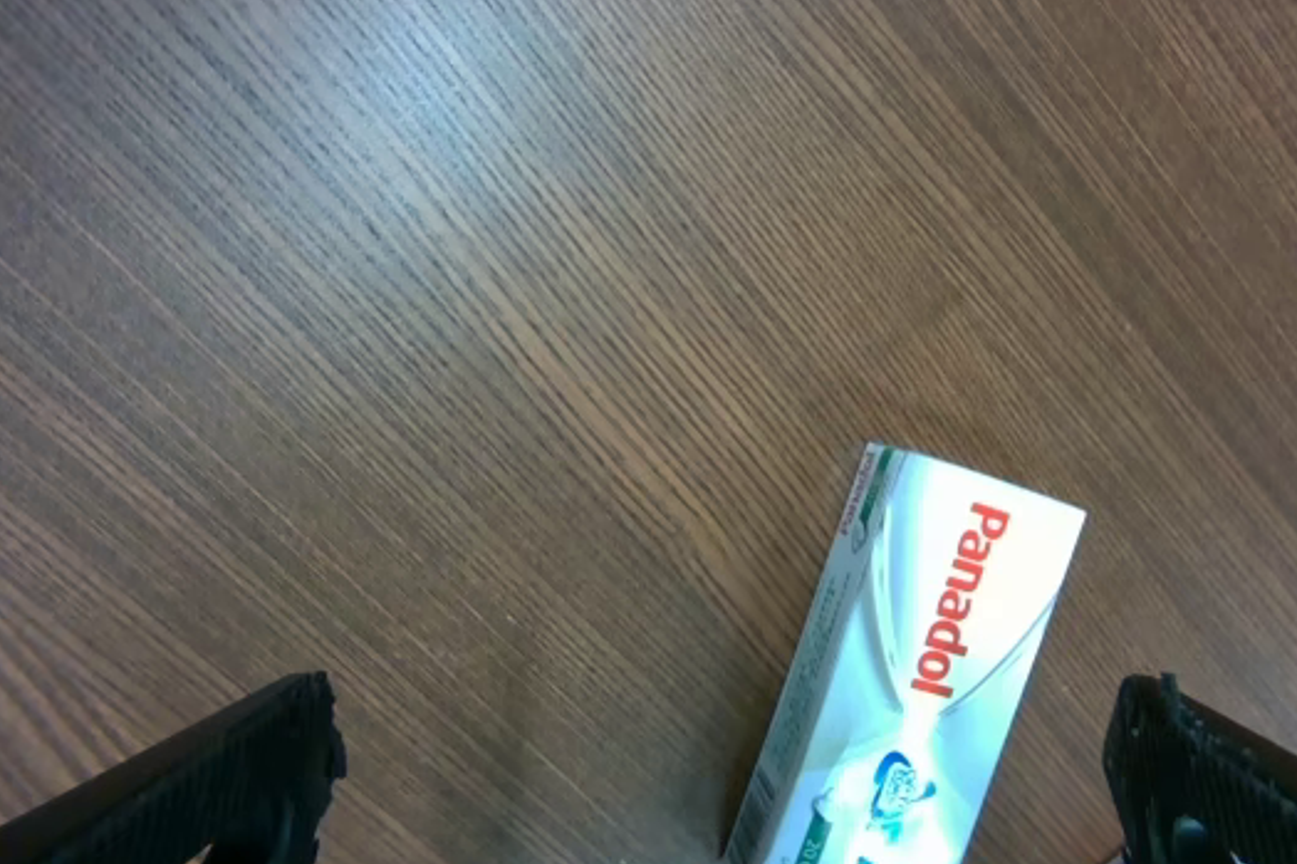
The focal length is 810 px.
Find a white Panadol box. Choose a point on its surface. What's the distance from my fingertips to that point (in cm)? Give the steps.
Where the fingertips would meet: at (719, 717), depth ~ 9.5 cm
White Panadol box: at (954, 540), depth ~ 19.0 cm
Ahead = object depth - fingertip depth = 19.0 - 9.5 = 9.5 cm
Right of the fingertips ~ 5.4 cm
Down from the fingertips ~ -0.8 cm
Distance = sqrt(ahead**2 + right**2 + down**2) = sqrt(9.5**2 + 5.4**2 + (-0.8)**2) = 11.0 cm
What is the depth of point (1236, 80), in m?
0.221
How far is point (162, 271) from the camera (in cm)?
17.6
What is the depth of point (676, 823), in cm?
20.8
